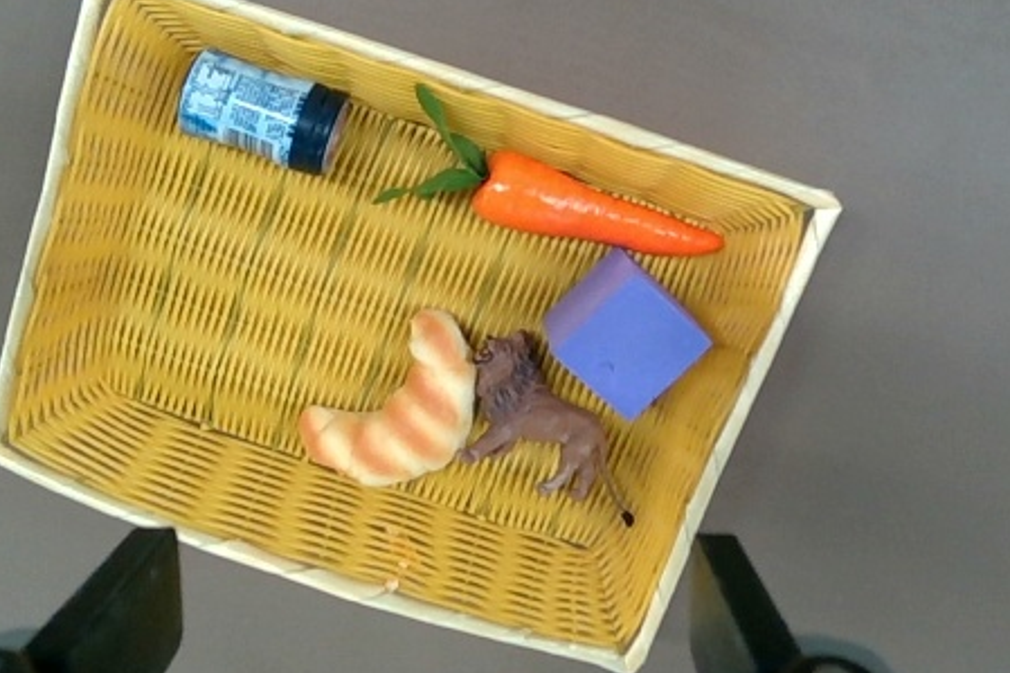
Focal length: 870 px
Would a right-to-left scan of this photo reach the striped croissant before the purple block at (619, 331)?
A) yes
B) no
B) no
Pulling a blind down over this picture from the top, which disappears first: the striped croissant or the carrot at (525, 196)?
A) the carrot
B) the striped croissant
A) the carrot
Sweeping your eyes left to right across the picture, which one do you see second, the striped croissant or the purple block at (619, 331)?
A) the purple block
B) the striped croissant
A) the purple block
